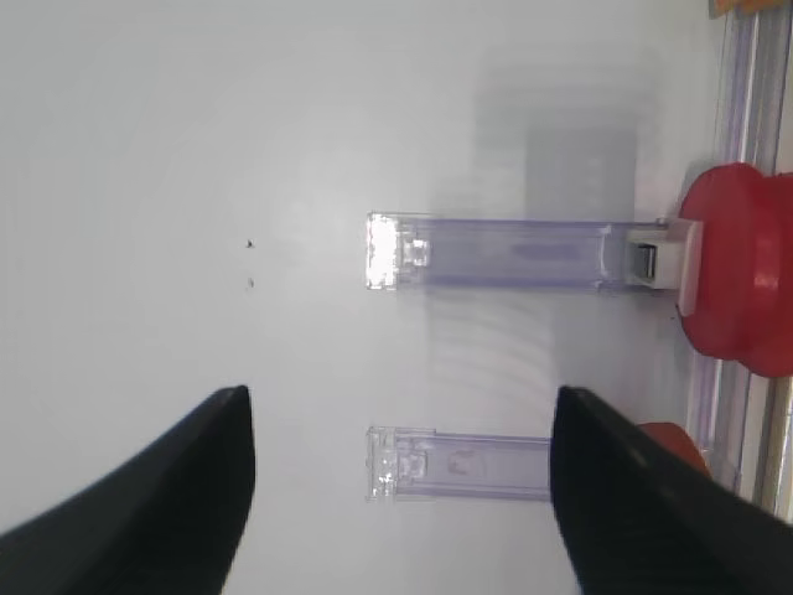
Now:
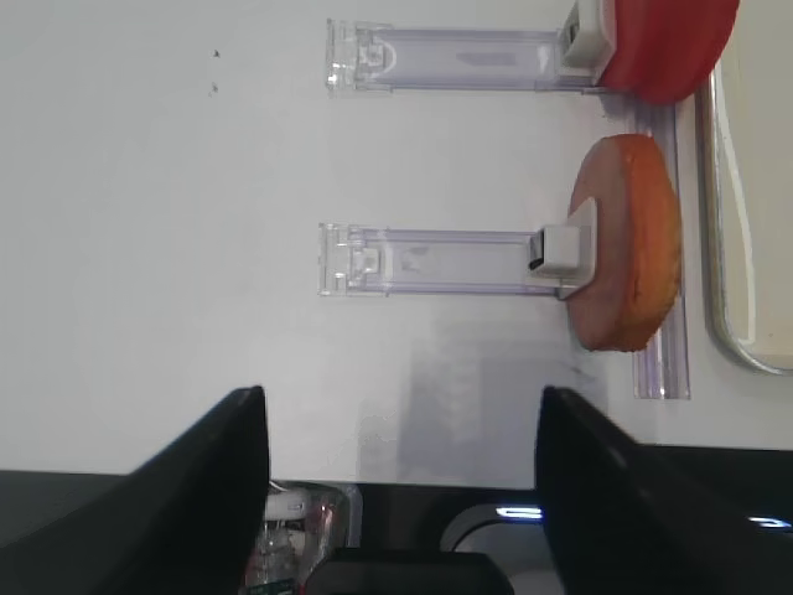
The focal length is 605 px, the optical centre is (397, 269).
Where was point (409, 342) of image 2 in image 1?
[455, 541]
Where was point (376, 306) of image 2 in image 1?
[423, 508]
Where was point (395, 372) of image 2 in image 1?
[442, 567]
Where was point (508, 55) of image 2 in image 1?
[570, 251]
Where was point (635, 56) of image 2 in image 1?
[714, 348]
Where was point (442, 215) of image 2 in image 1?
[491, 423]
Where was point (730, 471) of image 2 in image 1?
out of view
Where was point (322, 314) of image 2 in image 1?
[372, 513]
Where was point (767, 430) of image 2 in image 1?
out of view
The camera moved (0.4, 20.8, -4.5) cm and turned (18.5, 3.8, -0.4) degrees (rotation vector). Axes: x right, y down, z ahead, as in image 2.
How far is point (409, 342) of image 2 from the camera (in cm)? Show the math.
Match in image 1: (455, 541)
Lens distortion: small
With the camera's turn undone = (455, 541) rotated by (-18.5, -3.8, 0.4) degrees = (420, 826)
Parallax in y = 826 - 342 = 484 px
Pixels from centre = 826 - 269 = 557 px
Depth = (focal length * move down - pixels from centre * move ahead) / parallax = (605 * 20.8 - 557 * (-4.5)) / 484 = (12584 - (-2506.5)) / 484 = 15090.5 / 484 = 31.2 cm
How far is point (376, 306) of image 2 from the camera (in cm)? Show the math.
Match in image 1: (423, 508)
Lens distortion: small
With the camera's turn undone = (423, 508) rotated by (-18.5, -3.8, 0.4) degrees = (381, 778)
Parallax in y = 778 - 306 = 472 px
Pixels from centre = 778 - 269 = 509 px
Depth = (focal length * move down - pixels from centre * move ahead) / parallax = (605 * 20.8 - 509 * (-4.5)) / 472 = (12584 - (-2290.5)) / 472 = 14874.5 / 472 = 31.5 cm
